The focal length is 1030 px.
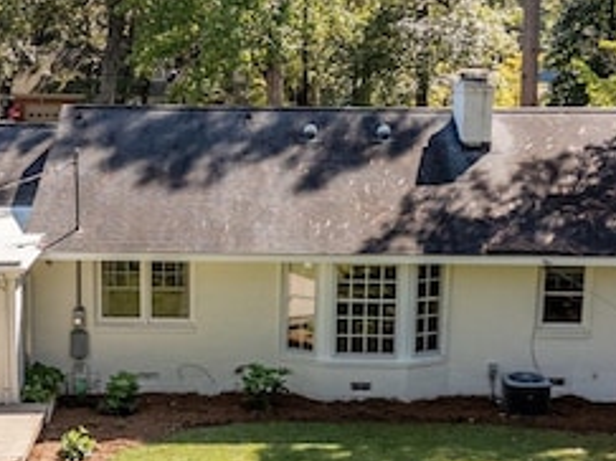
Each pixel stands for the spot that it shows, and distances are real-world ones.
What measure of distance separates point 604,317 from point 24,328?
9052 mm

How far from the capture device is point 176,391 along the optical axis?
16.2m

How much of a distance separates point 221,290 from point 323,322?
167cm

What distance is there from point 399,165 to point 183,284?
4250 mm

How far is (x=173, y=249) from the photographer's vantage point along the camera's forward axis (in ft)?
50.8

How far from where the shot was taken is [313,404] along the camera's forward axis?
52.5ft

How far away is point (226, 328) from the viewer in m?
16.2

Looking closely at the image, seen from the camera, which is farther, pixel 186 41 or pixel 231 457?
pixel 186 41

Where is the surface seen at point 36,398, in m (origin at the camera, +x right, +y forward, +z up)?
(-3.99, 14.75, -2.48)

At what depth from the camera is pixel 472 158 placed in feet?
58.4

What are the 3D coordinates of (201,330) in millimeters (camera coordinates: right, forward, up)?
(-1697, 16124, -1586)

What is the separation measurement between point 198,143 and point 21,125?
4113mm

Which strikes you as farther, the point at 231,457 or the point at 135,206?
the point at 135,206

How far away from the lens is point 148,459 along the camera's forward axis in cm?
1353

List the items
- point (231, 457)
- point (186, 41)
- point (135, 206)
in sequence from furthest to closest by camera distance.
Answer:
1. point (186, 41)
2. point (135, 206)
3. point (231, 457)

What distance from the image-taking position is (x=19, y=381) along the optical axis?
14726 mm

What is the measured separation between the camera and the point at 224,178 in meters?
17.0

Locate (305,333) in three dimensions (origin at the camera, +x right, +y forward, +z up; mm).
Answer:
(-59, 16267, -1630)

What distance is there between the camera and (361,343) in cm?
1633

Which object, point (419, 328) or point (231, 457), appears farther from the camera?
point (419, 328)

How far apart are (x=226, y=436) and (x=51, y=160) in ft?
19.2

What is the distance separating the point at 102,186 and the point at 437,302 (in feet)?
18.7

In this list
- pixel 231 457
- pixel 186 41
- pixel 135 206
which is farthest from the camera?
pixel 186 41
